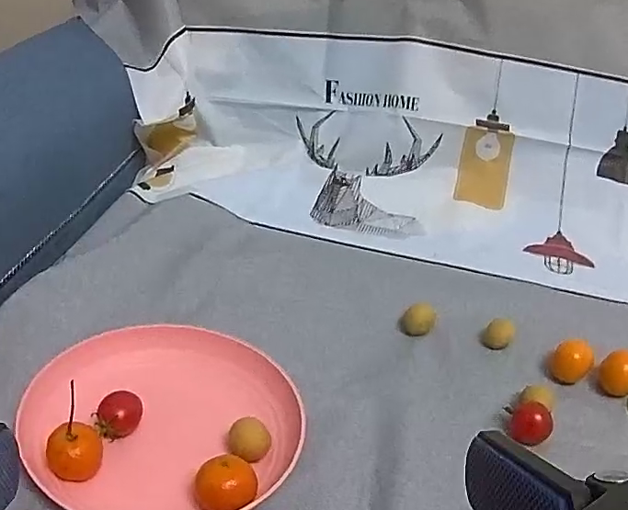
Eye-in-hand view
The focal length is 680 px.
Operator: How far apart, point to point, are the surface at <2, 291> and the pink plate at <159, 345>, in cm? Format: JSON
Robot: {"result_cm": 15.6}
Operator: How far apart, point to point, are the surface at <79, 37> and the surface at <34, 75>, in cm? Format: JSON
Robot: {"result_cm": 13.4}
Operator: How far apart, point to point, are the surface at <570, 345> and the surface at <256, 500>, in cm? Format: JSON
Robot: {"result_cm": 30.4}
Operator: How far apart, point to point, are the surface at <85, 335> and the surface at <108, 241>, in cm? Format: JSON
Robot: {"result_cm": 13.9}
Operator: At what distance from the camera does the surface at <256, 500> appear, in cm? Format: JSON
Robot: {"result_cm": 40.4}
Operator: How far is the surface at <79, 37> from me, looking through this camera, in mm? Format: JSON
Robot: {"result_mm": 777}
